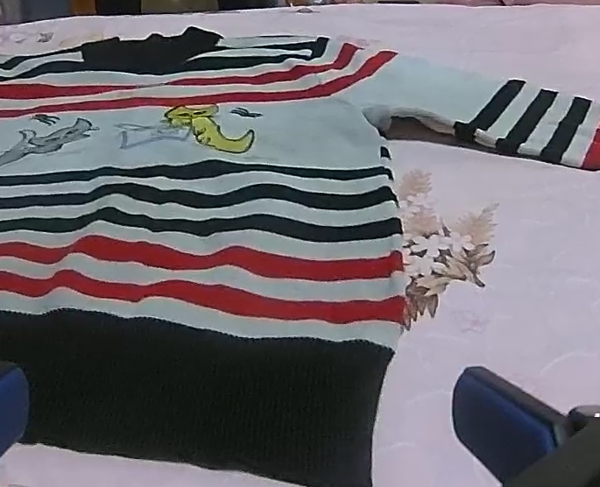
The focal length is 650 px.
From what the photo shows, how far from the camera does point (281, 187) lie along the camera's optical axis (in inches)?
15.47

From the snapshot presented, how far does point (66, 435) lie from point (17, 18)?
1836mm

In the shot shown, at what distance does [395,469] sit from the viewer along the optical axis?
235 millimetres

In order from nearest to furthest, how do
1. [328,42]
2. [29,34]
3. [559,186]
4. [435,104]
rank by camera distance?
[559,186] < [435,104] < [328,42] < [29,34]

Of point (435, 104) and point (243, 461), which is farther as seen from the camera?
point (435, 104)

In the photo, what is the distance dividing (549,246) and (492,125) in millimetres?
131

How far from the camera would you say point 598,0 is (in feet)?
5.834

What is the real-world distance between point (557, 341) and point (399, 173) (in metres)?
0.157

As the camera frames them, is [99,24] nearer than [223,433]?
No

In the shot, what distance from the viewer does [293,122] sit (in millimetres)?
465

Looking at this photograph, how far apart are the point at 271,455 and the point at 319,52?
0.431 meters

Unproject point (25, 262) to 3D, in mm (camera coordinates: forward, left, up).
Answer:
(347, 155, -11)

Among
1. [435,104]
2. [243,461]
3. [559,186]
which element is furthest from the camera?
[435,104]

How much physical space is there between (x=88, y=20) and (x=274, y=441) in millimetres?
656

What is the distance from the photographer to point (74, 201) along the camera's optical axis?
397 millimetres

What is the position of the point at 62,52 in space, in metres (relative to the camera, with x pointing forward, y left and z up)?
(0.639, 0.250, 0.202)

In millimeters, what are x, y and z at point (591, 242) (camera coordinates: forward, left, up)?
(340, -163, 0)

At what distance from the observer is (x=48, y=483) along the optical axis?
23.5 cm

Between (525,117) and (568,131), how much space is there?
36 millimetres

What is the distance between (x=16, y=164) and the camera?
1.472ft

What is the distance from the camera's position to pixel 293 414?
10.19 inches

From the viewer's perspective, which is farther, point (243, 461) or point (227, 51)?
point (227, 51)

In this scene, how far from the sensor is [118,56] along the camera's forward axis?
2.045 feet
